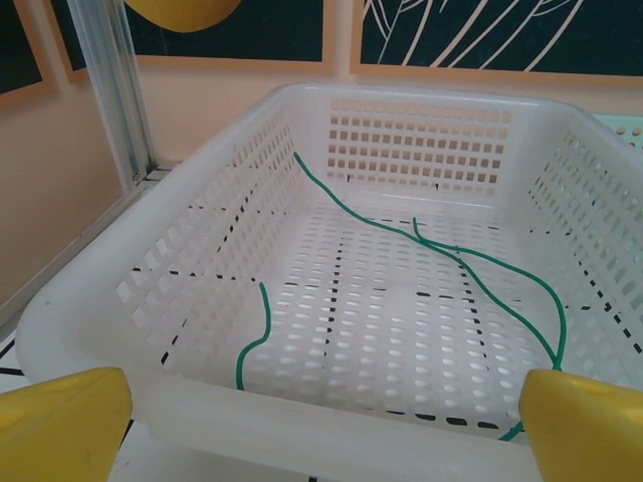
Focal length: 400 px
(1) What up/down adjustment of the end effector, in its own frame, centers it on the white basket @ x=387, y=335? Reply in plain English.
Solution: It's 3.7 inches down.
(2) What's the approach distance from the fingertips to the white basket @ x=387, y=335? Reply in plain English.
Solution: 5.3 inches forward.
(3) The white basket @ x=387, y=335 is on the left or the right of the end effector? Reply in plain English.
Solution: From what I can see, right.
